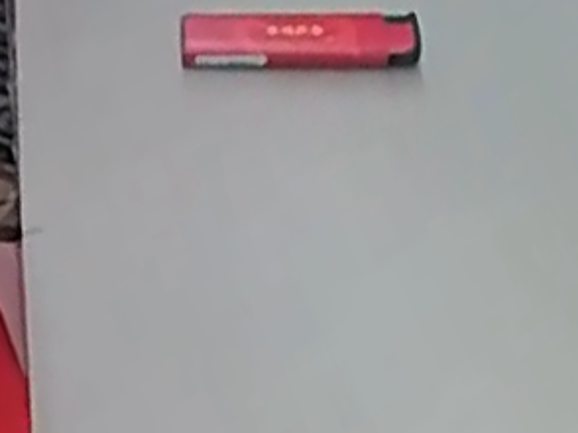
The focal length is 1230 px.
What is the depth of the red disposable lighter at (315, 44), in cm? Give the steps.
Endpoints: (180, 43), (422, 40)
Real size ~ 7.6 cm
Apparent size = sqrt((422 - 180)**2 + (43 - 40)**2) = 242 px
Depth = focal length * real size / apparent size = 1230 * 7.6 / 242 = 38.6 cm
